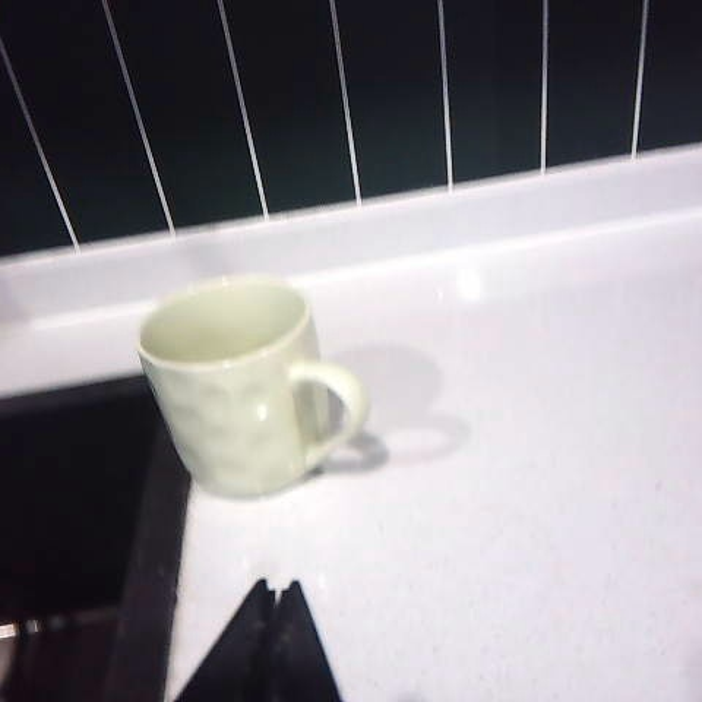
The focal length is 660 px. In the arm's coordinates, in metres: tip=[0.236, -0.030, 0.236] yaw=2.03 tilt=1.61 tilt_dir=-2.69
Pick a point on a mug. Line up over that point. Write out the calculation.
Mug: at (239, 386)
Spot straight below the gripper: below the image
Offset right in the image ~ -0.056 m
Offset up in the image ~ 0.192 m
Image right, in the arm's axes = (cos(yaw), sin(yaw)) = (cos(2.03), sin(2.03)) = (-0.443, 0.896)
Image up, in the arm's axes = (-sin(yaw), cos(yaw)) = (-0.896, -0.443)
Move = offset right * image right + offset up * image up = -0.056 * (-0.443, 0.896) + 0.192 * (-0.896, -0.443) = (-0.147, -0.135) m
New position = tip + move = (0.236, -0.030) + (-0.147, -0.135) = (0.089, -0.165) m
Length of the move = sqrt((-0.147)**2 + (-0.135)**2) = 0.200 m
Lined up before the move (within 0.02 m)? 0.200 >= 0.02, so no
